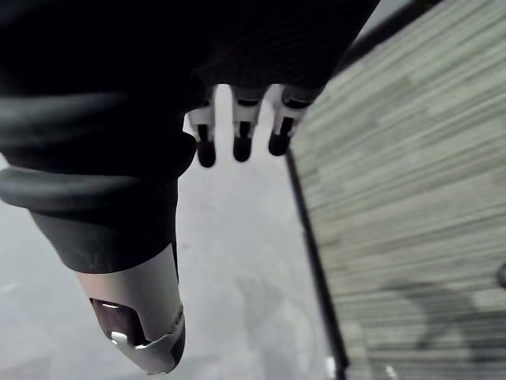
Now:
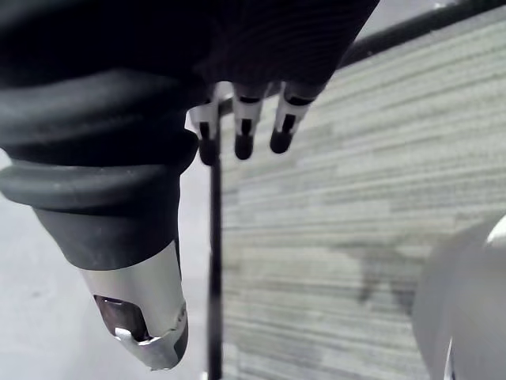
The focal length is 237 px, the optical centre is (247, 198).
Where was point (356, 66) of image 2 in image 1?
[416, 21]
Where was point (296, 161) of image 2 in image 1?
[376, 120]
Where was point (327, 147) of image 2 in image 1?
[409, 96]
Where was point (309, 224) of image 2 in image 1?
[412, 172]
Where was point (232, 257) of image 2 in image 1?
[327, 234]
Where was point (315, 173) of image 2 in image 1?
[403, 123]
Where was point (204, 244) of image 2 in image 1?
[297, 221]
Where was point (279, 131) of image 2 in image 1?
on the gripper
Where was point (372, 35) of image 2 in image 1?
out of view
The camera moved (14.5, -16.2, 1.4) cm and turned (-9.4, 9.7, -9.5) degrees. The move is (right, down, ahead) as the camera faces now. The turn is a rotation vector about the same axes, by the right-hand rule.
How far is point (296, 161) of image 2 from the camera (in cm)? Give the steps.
In image 1: (376, 120)
Lens distortion: small
Corrected for the turn = (376, 120) rotated by (9.4, -9.7, 9.5) degrees = (348, 102)
Disparity in y = 102 − 161 = -59 px
Pixels from centre = 102 − 198 = -96 px
Depth = (focal length × move down − pixels from centre × move ahead) ÷ disparity = (237 × (-16.2) − (-96) × 1.4) ÷ (-59) = (-3839.4 − (-134.4)) ÷ (-59) = -3705 ÷ (-59) = 62.8 cm
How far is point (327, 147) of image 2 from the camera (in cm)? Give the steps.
In image 1: (409, 96)
Lens distortion: small
Corrected for the turn = (409, 96) rotated by (9.4, -9.7, 9.5) degrees = (382, 85)
Disparity in y = 85 − 147 = -62 px
Pixels from centre = 85 − 198 = -113 px
Depth = (focal length × move down − pixels from centre × move ahead) ÷ disparity = (237 × (-16.2) − (-113) × 1.4) ÷ (-62) = (-3839.4 − (-158.2)) ÷ (-62) = -3681.2 ÷ (-62) = 59.4 cm
